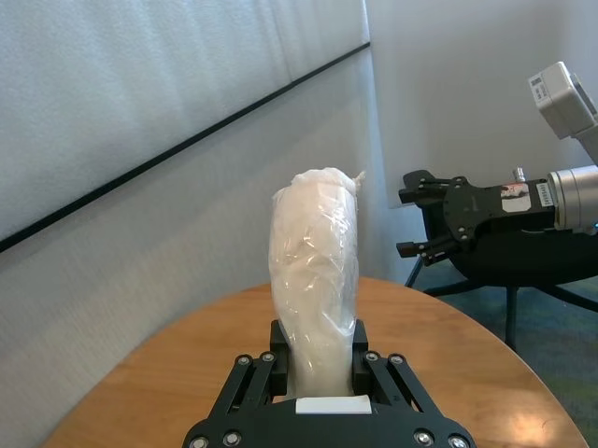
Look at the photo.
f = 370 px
Where along the depth axis is point 314,110, counting from the camera?
A. 93 cm
B. 20 cm
C. 43 cm

A

How far from the camera would you say point 384,174 is?
A. 126 cm
B. 234 cm

A

Measure point 384,174 to point 448,280, straight line.
A. 61 cm
B. 28 cm

A

So how far away from us is point 553,158 in this picture?
A. 608 cm
B. 183 cm
C. 101 cm
D. 334 cm

C

